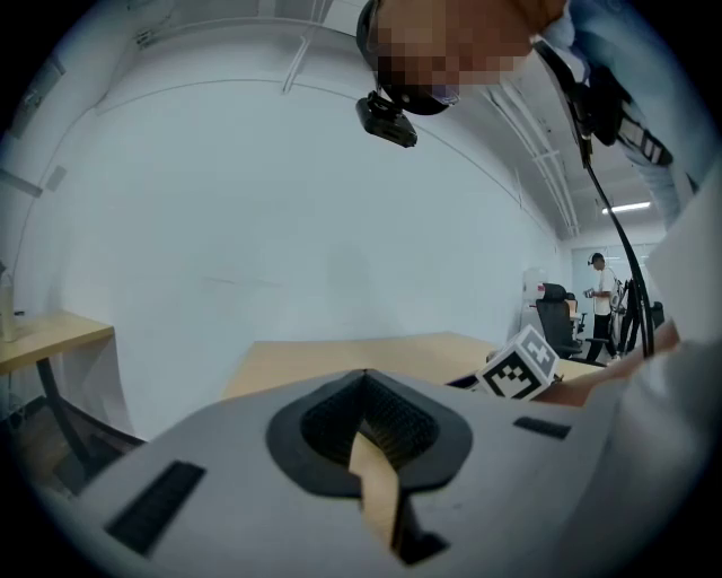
How distant is the surface at (x=298, y=264) from the surface at (x=209, y=335) (inches)? Roughly is fine. Leave out the unit. 13
Estimate, in the real 3D scene, the distance from the surface at (x=244, y=248) to the surface at (x=293, y=322). In inches, please. Roughly is fine. Leave out the unit. 10
Next: the surface at (x=244, y=248) or the surface at (x=329, y=309), which is closer to the camera? surface at (x=244, y=248)
What distance is the surface at (x=298, y=264) from the camera at (inches)? Roughly is fine. Leave out the unit. 19
How far does the camera sit from the surface at (x=296, y=198) (inches)? Roughly is fine. Leave out the unit. 18
Depth to the surface at (x=209, y=335), please. In inches, please. Roughly is fine. Leave out the unit. 15
Tell me how far into the scene the surface at (x=514, y=307) sits, measured from the camera. In inches, please. Roughly is fine. Leave out the unit. 44
